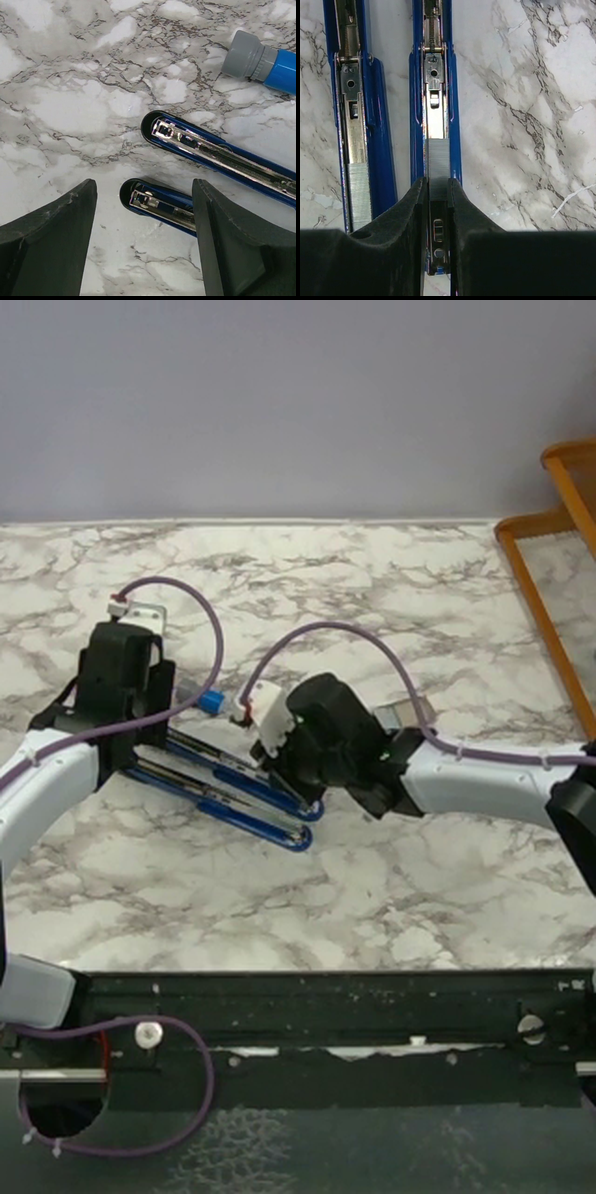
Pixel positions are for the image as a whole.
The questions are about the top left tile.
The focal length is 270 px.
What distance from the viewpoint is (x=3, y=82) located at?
0.268m

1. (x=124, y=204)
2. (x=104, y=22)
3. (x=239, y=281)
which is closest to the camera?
(x=239, y=281)

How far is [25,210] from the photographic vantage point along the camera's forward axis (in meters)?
0.270

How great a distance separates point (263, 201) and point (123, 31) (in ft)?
0.621

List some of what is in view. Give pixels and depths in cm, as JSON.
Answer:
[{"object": "blue-capped tube", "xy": [270, 64], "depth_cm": 18.5}]

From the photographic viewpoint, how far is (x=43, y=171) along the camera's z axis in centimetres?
26.3

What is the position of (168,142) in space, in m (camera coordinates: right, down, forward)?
(0.016, -0.004, 0.206)

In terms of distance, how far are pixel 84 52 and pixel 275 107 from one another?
17.3cm

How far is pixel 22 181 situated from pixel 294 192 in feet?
0.802

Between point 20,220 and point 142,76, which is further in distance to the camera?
point 142,76

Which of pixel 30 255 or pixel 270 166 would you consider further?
pixel 270 166

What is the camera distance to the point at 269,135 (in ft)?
0.698

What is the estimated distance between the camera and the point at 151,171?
0.779 ft

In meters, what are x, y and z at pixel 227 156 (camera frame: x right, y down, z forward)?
(0.060, 0.006, 0.198)

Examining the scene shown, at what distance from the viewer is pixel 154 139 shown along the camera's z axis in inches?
8.25

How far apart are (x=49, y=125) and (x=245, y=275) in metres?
0.234

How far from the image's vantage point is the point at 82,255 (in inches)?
4.66

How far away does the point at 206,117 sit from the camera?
0.735ft
